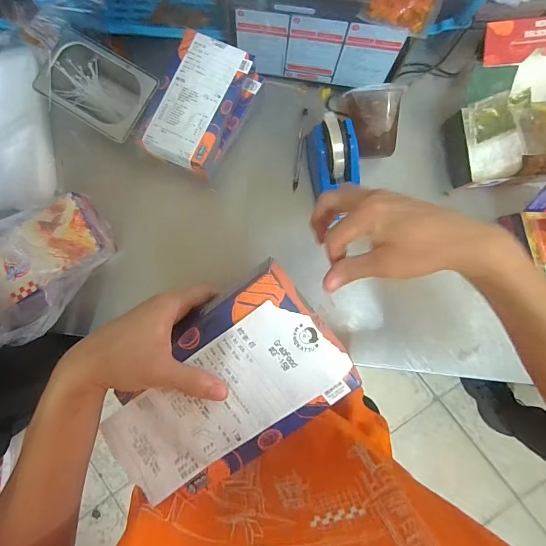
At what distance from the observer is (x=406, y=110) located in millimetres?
608

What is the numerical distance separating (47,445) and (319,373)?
0.732 feet

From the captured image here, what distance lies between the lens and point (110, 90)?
56.5 centimetres

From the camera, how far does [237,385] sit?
0.301 m

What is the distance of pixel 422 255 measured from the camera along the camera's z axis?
307 mm

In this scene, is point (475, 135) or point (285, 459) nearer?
point (285, 459)

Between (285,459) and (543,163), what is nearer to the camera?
(285,459)

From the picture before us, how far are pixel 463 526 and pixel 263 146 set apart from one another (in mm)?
506

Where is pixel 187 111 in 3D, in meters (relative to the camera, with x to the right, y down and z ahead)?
(-0.121, -0.228, 0.476)

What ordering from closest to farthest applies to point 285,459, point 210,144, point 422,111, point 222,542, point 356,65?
point 222,542 → point 285,459 → point 210,144 → point 356,65 → point 422,111

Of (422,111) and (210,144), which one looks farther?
(422,111)

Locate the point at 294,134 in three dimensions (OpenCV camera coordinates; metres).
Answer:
(0.033, -0.232, 0.589)

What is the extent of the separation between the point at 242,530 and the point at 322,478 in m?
0.092

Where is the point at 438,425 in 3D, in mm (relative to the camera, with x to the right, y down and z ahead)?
(552, 509, 1445)

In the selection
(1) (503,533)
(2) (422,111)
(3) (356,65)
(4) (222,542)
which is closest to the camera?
(4) (222,542)

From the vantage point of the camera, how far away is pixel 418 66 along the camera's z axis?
23.18 inches

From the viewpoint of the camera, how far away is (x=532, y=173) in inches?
22.44

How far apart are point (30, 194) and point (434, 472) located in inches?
59.28

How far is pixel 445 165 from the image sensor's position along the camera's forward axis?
0.605 m

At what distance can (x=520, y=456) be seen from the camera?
1346mm

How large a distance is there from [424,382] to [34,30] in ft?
4.990

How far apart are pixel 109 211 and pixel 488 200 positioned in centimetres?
60.4

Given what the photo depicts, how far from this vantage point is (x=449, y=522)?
1.105ft
